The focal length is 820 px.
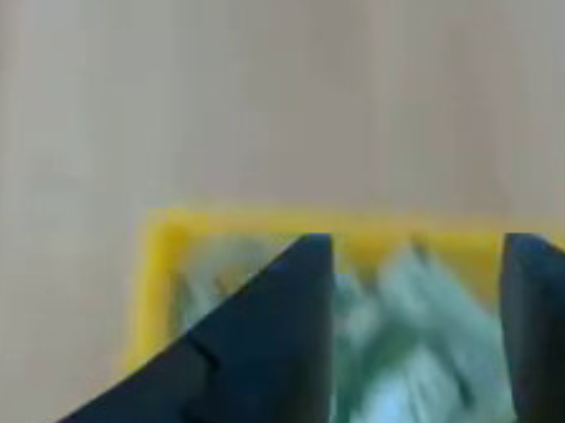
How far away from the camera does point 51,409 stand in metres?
0.28

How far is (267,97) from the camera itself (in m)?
0.30

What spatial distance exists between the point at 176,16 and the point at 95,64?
3.4cm

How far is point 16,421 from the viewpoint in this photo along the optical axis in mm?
277

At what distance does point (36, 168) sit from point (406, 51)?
0.14 meters

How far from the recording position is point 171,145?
11.53 inches

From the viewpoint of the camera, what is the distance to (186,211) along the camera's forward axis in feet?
0.95

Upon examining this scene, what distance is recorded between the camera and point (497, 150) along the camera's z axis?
29.6 centimetres

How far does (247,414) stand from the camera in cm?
6.3

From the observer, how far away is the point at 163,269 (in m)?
0.26

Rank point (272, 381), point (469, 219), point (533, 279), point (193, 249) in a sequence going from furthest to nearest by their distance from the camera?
point (469, 219) → point (193, 249) → point (533, 279) → point (272, 381)

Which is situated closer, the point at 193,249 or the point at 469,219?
the point at 193,249

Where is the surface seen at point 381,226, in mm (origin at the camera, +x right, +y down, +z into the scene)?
(35, 5, 290)

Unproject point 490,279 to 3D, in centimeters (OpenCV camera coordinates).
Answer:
(6.7, 2.2, 26.6)

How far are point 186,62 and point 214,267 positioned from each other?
79 mm

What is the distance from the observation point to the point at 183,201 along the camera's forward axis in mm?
290

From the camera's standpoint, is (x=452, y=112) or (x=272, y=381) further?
(x=452, y=112)

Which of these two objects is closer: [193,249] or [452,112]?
[193,249]

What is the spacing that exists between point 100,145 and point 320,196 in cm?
8.0

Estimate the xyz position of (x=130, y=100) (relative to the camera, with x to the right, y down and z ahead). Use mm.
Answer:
(-54, -41, 295)

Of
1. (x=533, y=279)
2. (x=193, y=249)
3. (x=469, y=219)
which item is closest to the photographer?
(x=533, y=279)

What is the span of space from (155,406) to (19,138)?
0.808 ft
